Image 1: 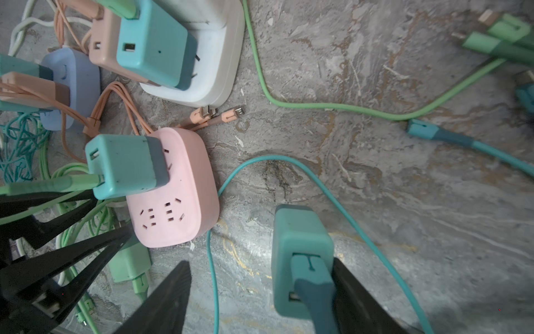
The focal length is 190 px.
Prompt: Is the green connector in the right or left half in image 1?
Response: left

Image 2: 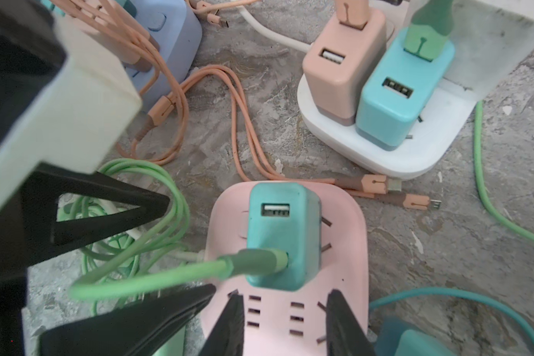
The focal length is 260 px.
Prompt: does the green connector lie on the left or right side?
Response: right

